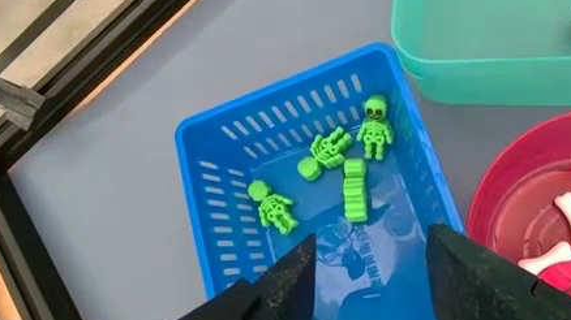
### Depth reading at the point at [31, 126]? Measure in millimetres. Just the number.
308

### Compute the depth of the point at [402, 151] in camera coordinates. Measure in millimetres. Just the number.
215

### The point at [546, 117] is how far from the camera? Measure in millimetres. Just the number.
210

